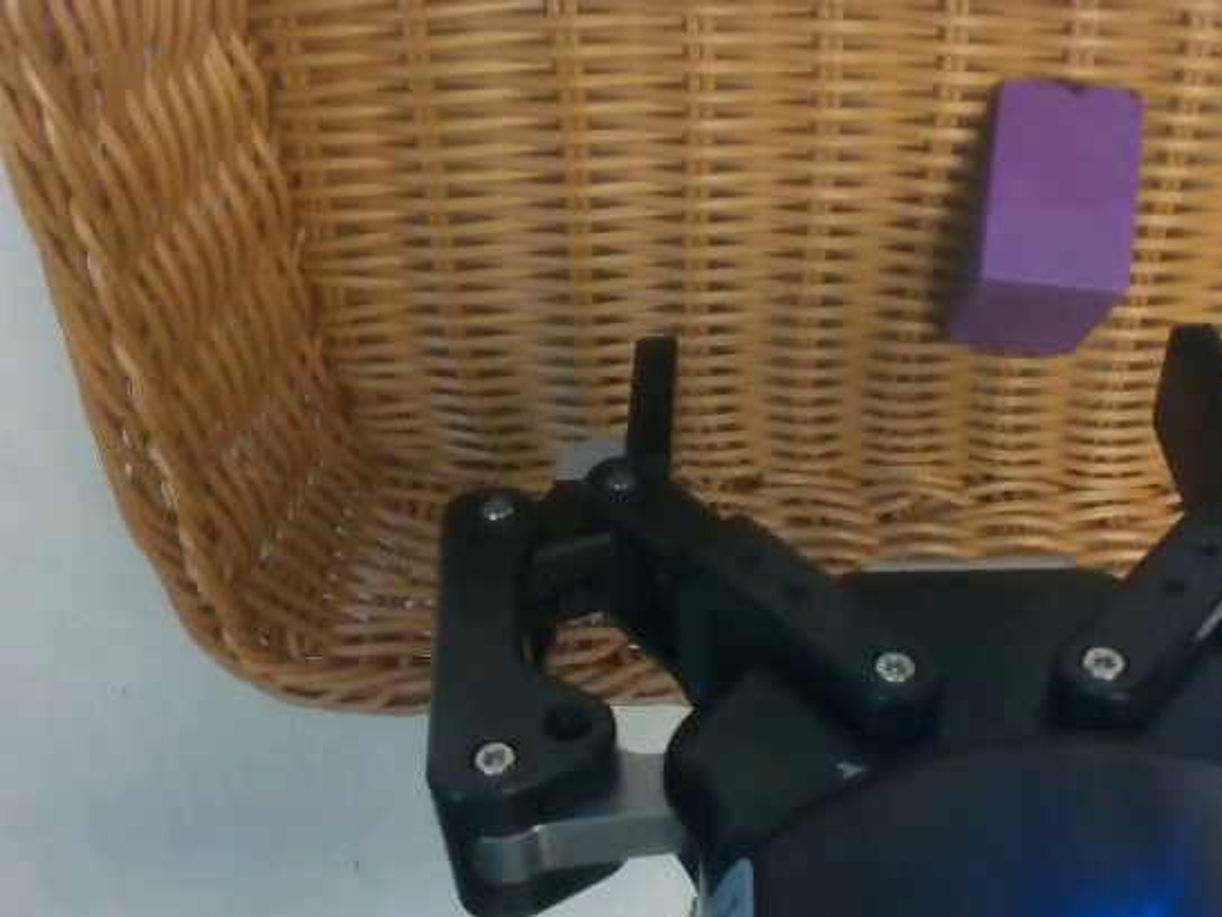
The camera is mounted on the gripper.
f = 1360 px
What's the camera depth reading for the purple triangular block located at (1048, 214)?
Answer: 28 centimetres
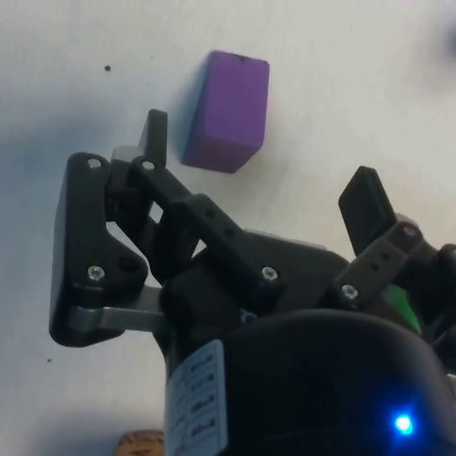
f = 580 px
What's the camera depth reading for the block located at (226, 111)?
Answer: 26 centimetres
